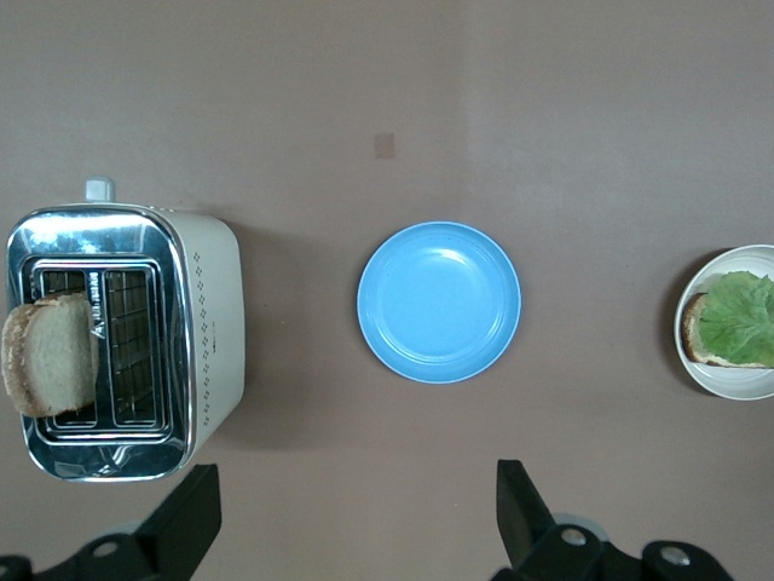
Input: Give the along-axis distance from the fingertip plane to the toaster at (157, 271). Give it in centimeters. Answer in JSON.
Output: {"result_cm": 24}
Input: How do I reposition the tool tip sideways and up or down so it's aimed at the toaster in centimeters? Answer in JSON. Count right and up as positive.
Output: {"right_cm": -19, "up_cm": 6}
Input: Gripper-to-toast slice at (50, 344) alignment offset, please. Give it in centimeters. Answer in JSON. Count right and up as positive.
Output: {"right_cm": -27, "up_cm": 0}
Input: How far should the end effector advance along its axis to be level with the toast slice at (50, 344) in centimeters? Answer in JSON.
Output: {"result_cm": 22}
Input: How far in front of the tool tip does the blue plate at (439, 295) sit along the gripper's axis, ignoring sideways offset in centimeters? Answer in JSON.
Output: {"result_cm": 42}
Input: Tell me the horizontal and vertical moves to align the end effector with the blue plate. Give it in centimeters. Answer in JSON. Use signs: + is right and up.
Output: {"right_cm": 7, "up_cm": 2}
